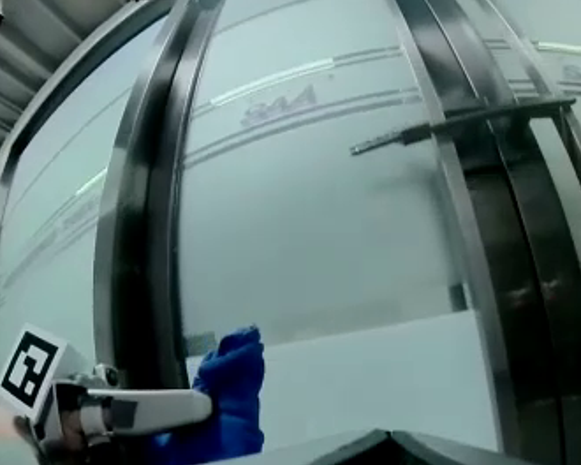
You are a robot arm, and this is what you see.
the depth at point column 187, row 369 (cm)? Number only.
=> 53.3
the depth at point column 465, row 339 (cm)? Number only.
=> 33.1
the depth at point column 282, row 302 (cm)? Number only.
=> 48.7
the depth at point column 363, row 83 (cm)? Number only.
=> 60.3
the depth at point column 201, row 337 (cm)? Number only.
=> 54.0
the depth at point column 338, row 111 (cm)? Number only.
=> 59.5
